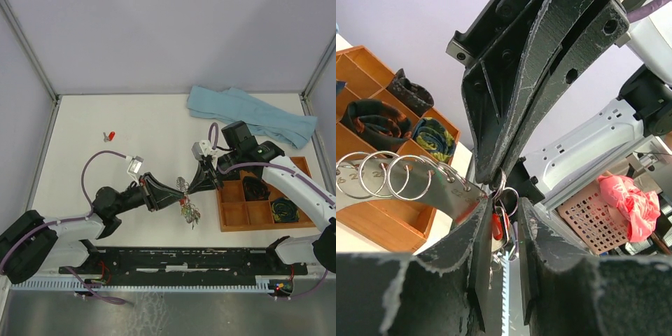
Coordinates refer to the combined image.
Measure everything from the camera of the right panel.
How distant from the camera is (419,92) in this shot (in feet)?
1.860

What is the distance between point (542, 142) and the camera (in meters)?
0.784

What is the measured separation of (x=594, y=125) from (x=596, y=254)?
2.067ft

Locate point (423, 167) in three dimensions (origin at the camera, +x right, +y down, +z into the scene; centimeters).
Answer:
(-4.6, 0.0, 15.5)

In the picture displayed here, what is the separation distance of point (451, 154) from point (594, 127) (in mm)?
256

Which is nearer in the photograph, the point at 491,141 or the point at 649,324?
the point at 649,324

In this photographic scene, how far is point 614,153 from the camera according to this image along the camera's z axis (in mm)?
777

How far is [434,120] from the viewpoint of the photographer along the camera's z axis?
0.507 m

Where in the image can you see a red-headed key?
(498, 226)

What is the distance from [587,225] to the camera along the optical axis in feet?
2.936

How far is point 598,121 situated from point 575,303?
436 millimetres

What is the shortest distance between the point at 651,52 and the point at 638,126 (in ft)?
0.404

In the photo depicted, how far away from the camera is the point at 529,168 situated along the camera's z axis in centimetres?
45.8

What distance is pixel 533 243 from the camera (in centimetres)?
8.6

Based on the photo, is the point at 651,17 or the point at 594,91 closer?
the point at 651,17

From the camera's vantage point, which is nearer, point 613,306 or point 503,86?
point 613,306

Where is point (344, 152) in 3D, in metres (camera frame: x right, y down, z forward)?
(-0.216, -0.021, 0.370)

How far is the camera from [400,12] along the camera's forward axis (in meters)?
0.620
